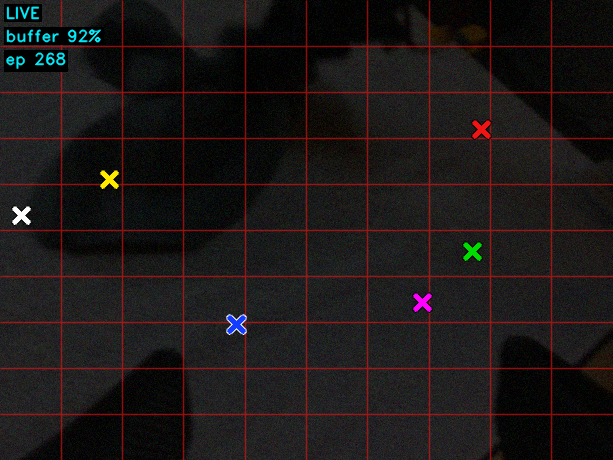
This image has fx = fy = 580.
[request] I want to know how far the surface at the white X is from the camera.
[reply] 36.2cm
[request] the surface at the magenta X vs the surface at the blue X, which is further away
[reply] the surface at the magenta X
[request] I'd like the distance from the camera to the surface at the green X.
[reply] 48.3cm
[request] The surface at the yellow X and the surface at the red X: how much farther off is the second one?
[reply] 24.3cm
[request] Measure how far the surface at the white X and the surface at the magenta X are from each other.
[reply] 27.4cm
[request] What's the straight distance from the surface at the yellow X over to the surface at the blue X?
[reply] 12.2cm
